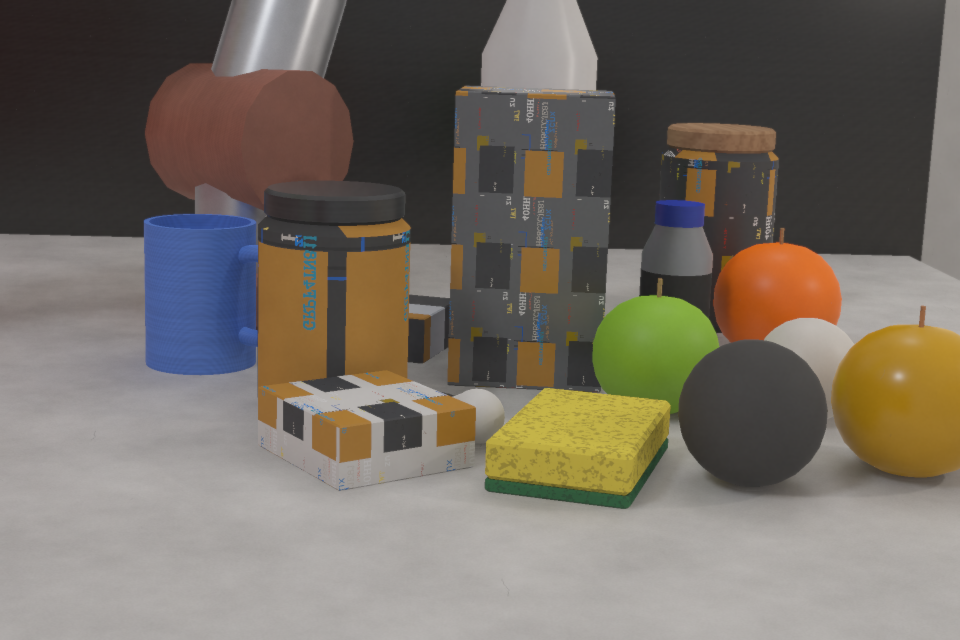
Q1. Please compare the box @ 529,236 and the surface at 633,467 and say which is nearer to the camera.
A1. the surface at 633,467

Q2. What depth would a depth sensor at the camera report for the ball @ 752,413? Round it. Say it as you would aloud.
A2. sixty-five centimetres

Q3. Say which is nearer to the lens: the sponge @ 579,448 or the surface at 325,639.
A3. the surface at 325,639

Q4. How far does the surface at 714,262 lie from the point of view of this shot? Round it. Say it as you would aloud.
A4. one hundred one centimetres

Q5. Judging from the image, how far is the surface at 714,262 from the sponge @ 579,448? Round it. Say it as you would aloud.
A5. thirty-nine centimetres

